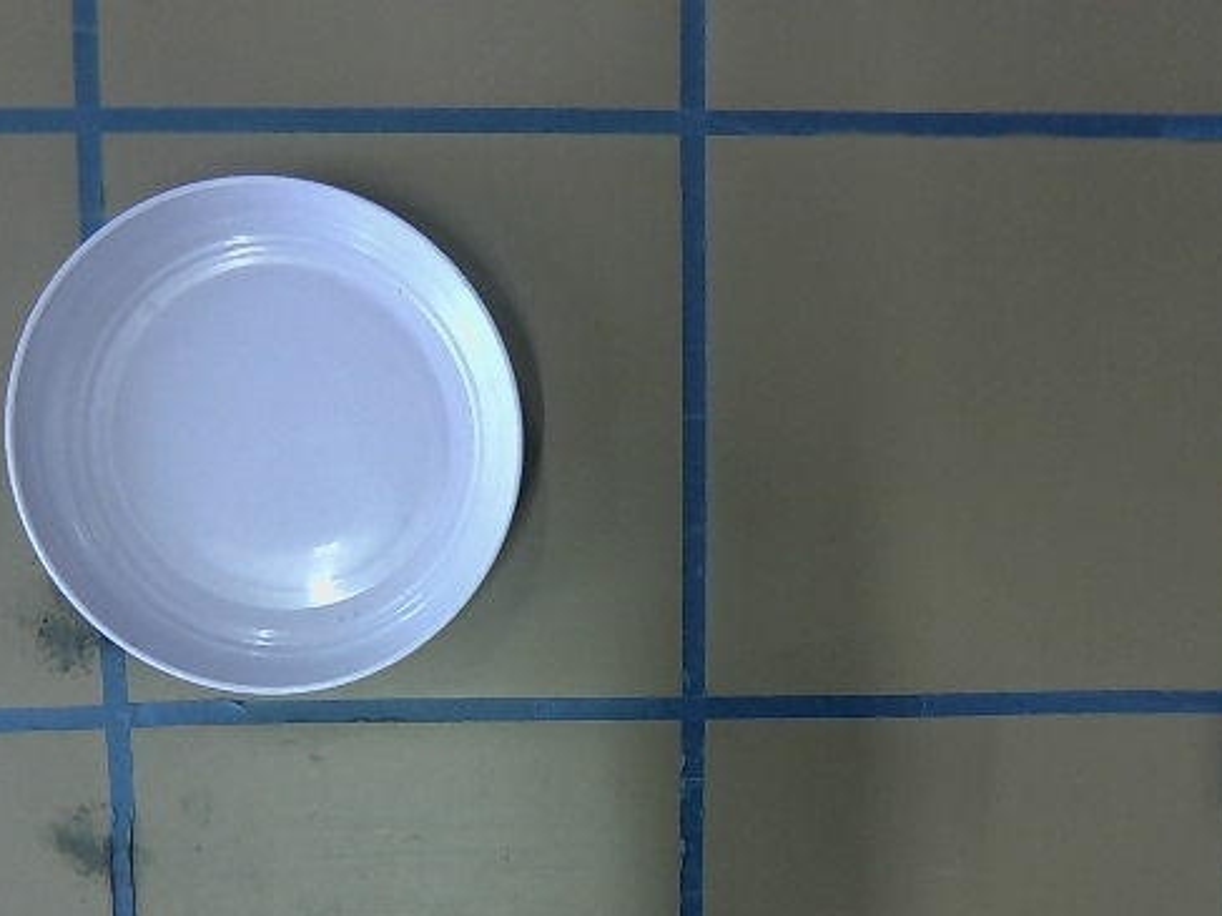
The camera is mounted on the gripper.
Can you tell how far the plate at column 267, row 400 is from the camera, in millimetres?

~470 mm

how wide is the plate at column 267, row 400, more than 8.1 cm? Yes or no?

yes

